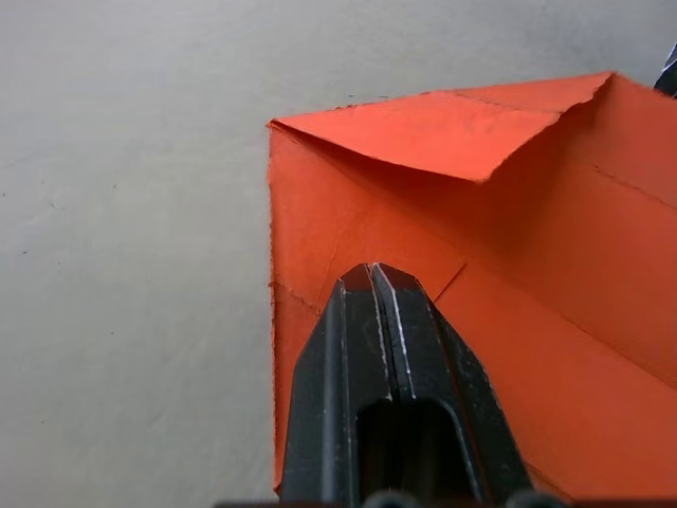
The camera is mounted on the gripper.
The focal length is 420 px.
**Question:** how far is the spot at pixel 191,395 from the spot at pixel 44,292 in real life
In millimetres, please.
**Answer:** 51 millimeters

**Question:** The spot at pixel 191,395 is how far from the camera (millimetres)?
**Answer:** 95 millimeters

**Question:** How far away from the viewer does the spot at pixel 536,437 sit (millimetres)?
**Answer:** 87 millimeters

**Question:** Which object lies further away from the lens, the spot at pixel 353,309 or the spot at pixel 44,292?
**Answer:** The spot at pixel 44,292

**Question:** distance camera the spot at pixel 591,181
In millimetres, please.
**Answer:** 113 millimeters

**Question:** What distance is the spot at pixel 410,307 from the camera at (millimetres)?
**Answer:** 71 millimeters

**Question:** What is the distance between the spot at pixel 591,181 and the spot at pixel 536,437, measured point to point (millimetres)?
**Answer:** 70 millimeters

